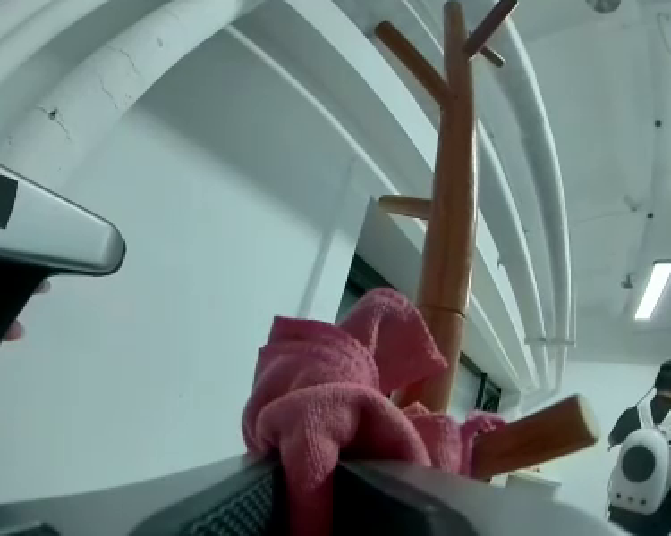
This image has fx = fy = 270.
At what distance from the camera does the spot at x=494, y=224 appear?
The depth is 109.4 cm.
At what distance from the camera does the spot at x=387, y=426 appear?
The depth is 9.0 cm.
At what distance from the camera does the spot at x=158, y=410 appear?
The depth is 38.1 cm.
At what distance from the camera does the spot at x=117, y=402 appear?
The depth is 33.3 cm.
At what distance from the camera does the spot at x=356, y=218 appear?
The depth is 82.6 cm.
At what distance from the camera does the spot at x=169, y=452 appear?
The depth is 37.3 cm.
